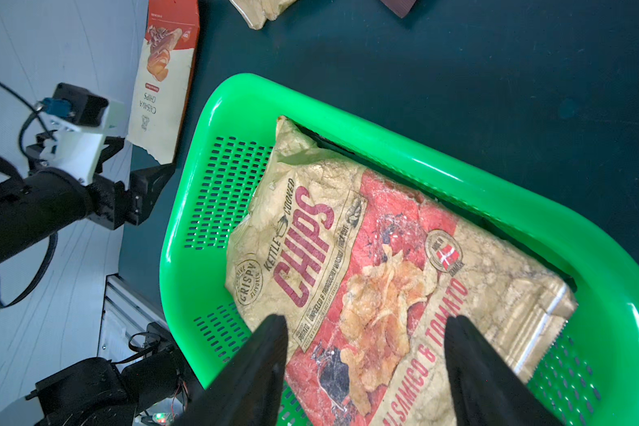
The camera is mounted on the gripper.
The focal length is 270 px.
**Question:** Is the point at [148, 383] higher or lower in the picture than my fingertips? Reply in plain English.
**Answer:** In the picture, the point at [148, 383] appears lower than the fingertips.

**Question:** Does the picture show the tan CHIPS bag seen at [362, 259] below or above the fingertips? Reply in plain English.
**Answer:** In the picture, the tan CHIPS bag seen at [362, 259] is above the fingertips.

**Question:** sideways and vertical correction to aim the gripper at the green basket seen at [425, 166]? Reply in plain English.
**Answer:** 38 millimetres right and 19 millimetres up, roughly.

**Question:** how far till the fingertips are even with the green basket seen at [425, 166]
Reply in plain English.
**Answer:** 87 millimetres along the approach axis.

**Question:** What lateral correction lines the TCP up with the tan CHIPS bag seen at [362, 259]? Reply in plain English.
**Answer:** That's 1 millimetre right.

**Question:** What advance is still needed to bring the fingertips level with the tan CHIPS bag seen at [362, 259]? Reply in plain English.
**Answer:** 116 millimetres or so.

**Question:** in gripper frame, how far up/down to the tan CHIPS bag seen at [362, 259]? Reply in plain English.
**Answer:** The gripper should go 76 millimetres down.

